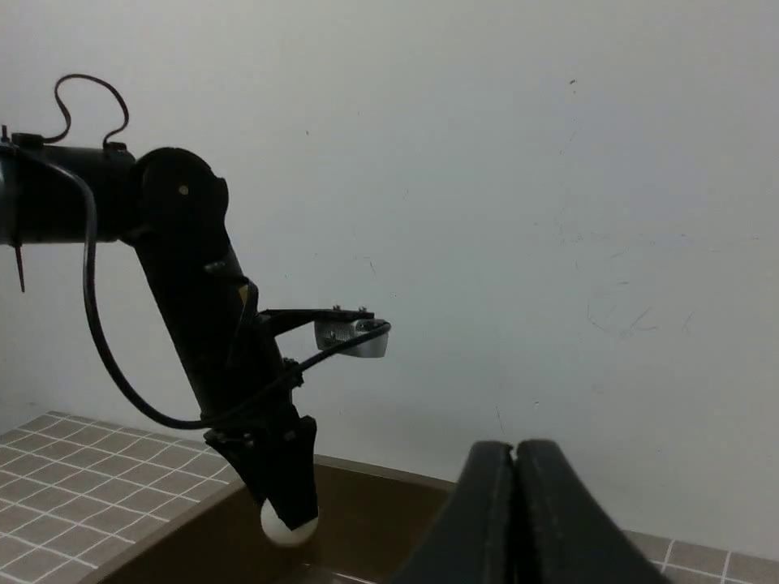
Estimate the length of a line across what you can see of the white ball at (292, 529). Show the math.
True span ≈ 3.7 cm
Opposite edges: (261, 518), (311, 536)
Apparent span = sqrt((311 - 261)^2 + (536 - 518)^2) = 53 px
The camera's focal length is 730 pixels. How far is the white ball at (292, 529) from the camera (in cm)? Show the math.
Depth = focal length * true span / apparent span = 730 * 3.7 / 53 = 51.0 cm
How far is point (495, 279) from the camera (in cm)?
65.0
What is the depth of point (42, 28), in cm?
79.3
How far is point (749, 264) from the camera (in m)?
0.56
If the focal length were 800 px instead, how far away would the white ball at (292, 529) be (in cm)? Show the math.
Depth = focal length * true span / apparent span = 800 * 3.7 / 53 = 55.8 cm
